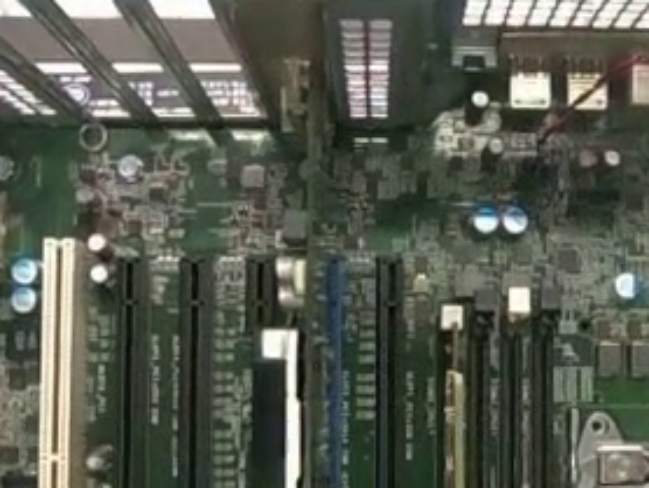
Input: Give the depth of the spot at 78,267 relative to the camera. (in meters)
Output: 0.293
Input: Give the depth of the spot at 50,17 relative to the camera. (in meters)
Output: 0.219
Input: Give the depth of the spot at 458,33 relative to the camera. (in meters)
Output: 0.274
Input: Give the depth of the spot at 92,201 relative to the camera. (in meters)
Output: 0.304
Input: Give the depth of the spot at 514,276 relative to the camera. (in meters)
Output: 0.292
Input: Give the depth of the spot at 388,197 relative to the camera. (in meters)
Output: 0.302
